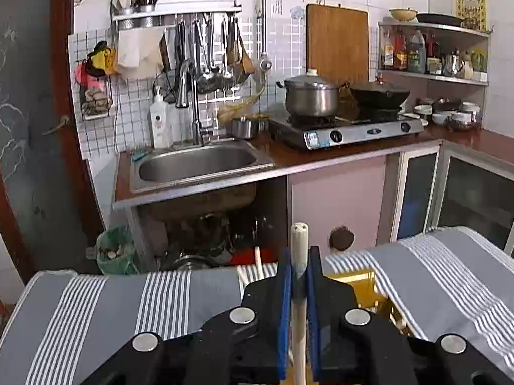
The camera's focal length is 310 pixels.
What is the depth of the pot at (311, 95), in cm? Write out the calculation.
Actual size ~ 22.7 cm
Edges: (286, 93), (339, 93)
Size in pixels = 339 - 286 = 53 px
Distance from the camera = focal length * actual size / size in pixels = 310 * 22.7 / 53 = 132.8 cm
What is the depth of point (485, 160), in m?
1.287
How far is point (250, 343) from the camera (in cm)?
6.8
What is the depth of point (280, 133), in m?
1.373
